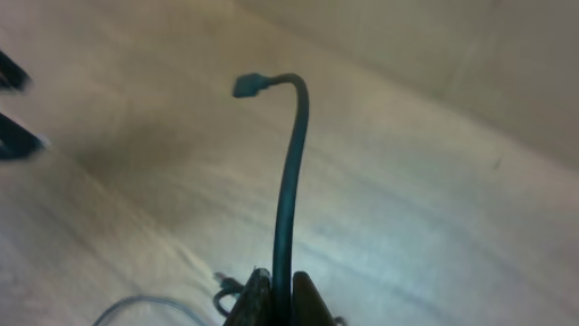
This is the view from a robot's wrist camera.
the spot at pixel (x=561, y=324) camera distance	42.2cm.
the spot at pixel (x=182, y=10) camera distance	63.8cm.
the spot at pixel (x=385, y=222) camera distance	48.0cm.
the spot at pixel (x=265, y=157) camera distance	52.6cm.
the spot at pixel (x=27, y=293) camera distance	48.2cm.
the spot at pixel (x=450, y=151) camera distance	50.7cm.
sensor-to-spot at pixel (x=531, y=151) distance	49.7cm.
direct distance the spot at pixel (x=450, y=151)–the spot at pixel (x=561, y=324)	23.5cm.
